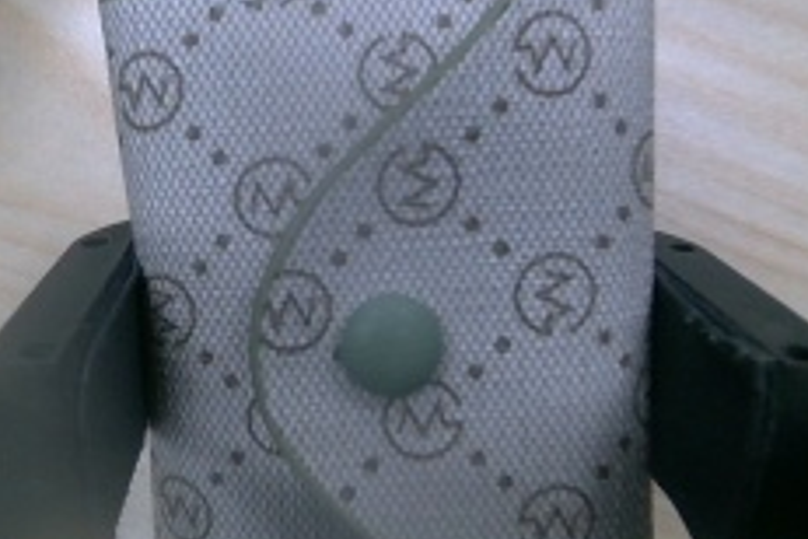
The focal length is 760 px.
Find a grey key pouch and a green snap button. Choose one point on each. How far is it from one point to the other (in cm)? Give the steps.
Grey key pouch: at (393, 243), depth ≈ 7.8 cm
Green snap button: at (393, 341), depth ≈ 7.8 cm
Offset across the image ≈ 1.0 cm
Depth offset = 7.8 - 7.8 = 0.0 cm
Distance = √(offset across the image² + depth offset²) = √(1.0² + 0.0²) = 1.0 cm
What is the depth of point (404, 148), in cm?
7.6
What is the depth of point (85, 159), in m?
0.137
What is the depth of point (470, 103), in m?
0.075
